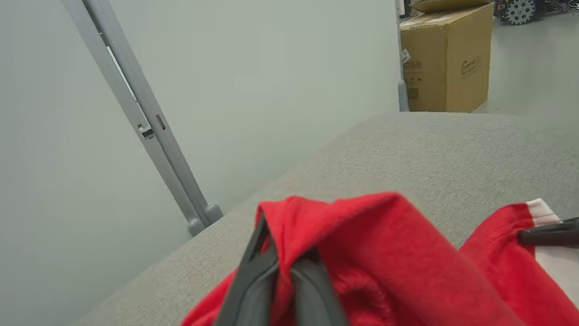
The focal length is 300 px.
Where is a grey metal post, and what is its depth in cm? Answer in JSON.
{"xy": [186, 189], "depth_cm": 71.2}
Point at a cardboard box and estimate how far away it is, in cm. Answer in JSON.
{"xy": [446, 35], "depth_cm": 97.4}
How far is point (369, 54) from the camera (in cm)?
97.8
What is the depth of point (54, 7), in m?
0.458
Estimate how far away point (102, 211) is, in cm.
58.0
